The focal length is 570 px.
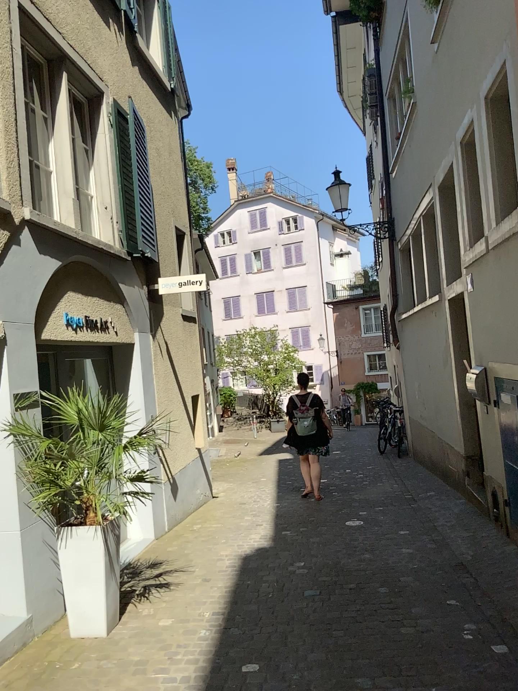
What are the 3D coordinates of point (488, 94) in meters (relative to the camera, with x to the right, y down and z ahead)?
(1.70, -1.86, 4.29)

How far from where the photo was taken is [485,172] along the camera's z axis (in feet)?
14.6

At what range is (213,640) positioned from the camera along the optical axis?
3.42 meters

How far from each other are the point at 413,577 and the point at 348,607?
70 centimetres

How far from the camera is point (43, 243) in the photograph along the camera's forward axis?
4.28m

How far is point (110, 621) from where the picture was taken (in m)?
3.68

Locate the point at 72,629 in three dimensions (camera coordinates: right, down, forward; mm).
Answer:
(-1207, 1840, 3705)

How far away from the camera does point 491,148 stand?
14.1 ft

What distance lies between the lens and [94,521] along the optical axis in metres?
3.75

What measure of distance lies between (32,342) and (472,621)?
3321 mm

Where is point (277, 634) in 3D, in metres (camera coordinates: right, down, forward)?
(0.11, 1.73, 3.41)

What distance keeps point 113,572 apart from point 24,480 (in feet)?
2.76

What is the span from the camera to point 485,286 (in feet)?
15.3

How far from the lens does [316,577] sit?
4355 mm

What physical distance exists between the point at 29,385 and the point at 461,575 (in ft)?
11.0

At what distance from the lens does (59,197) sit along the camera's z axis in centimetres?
464
